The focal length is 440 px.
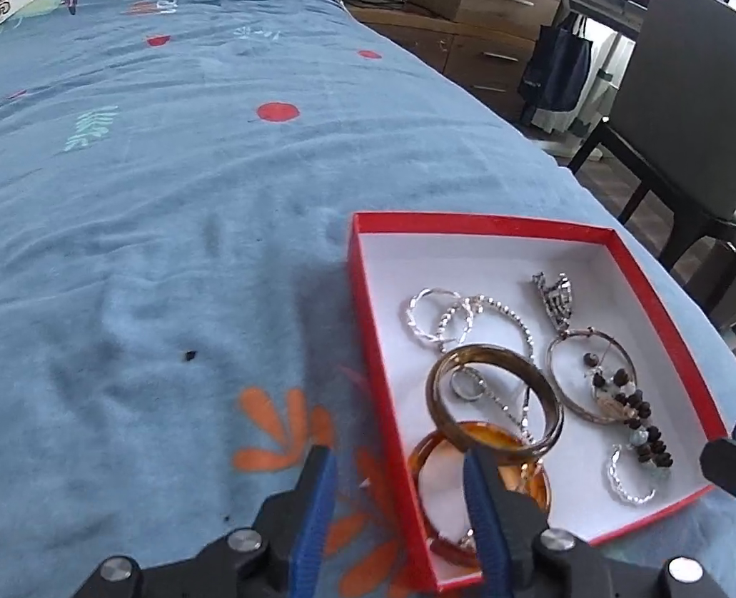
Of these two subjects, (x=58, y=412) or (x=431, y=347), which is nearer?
(x=58, y=412)

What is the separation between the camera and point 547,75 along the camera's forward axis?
137.3 cm

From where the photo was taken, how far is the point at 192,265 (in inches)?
10.17

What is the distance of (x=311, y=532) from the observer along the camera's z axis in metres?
0.08

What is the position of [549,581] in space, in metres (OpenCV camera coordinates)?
(0.032, 0.050, 0.061)

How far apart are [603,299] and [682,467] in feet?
0.45

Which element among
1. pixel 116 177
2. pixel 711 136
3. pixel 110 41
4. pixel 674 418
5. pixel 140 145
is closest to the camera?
pixel 674 418

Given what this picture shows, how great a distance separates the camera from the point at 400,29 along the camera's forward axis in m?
1.36

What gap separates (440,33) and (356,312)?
1559mm

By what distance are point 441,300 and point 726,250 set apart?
1.25m

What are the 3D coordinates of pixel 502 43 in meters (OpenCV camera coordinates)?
(0.519, -1.052, 1.504)

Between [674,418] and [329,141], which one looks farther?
[329,141]

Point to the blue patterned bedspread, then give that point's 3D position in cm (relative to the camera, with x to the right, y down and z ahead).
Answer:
[86, 261], at (-18.5, -2.9, 24.5)

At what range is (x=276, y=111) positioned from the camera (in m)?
0.42

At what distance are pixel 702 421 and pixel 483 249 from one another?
0.624ft

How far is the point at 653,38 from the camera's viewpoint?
70.4cm

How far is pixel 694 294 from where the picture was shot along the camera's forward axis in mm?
1128

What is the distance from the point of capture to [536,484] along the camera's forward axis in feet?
0.62
